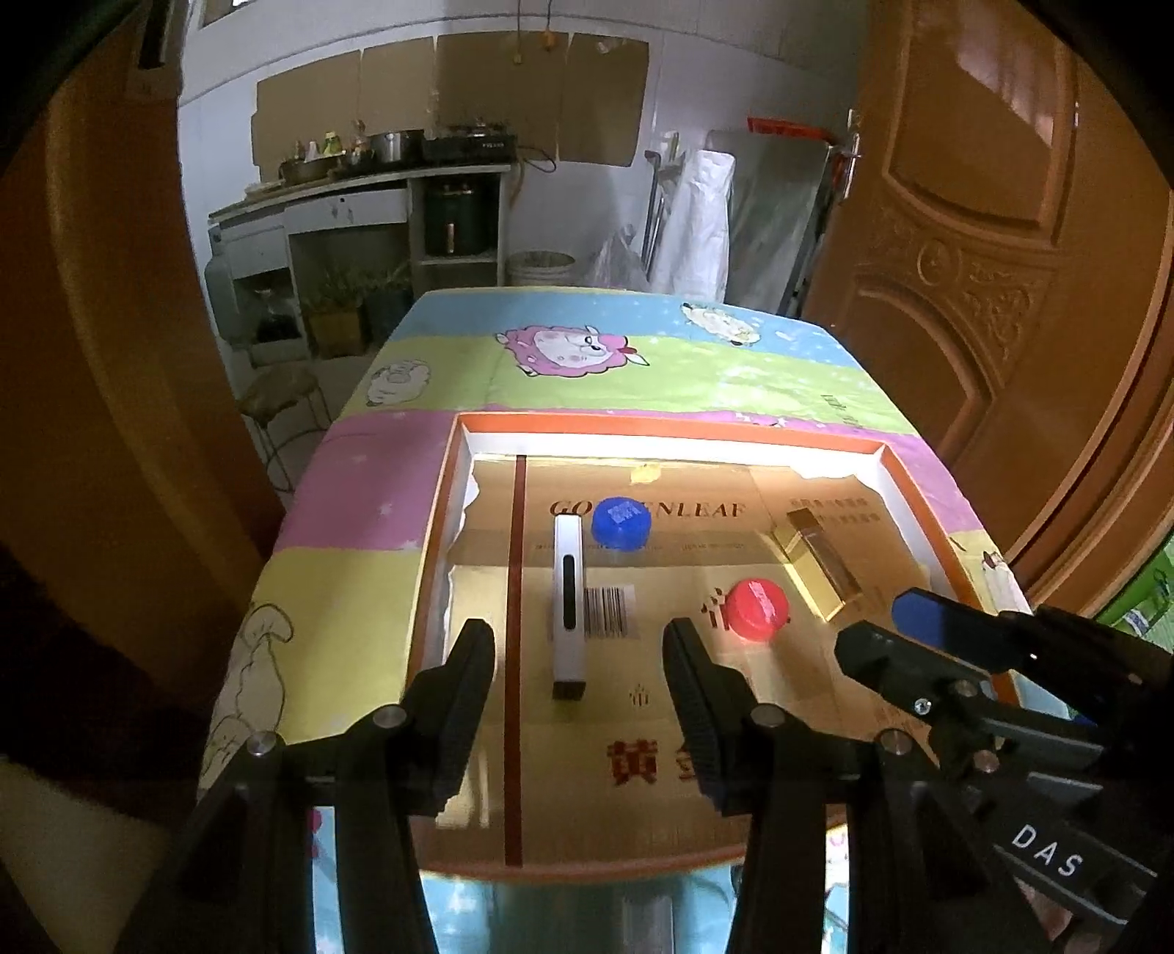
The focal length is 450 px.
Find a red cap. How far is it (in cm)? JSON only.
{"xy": [756, 604], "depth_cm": 19.3}
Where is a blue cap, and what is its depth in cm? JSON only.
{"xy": [621, 521], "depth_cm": 22.1}
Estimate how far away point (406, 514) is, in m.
0.234
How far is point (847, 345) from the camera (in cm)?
83.4
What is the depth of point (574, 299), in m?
0.470
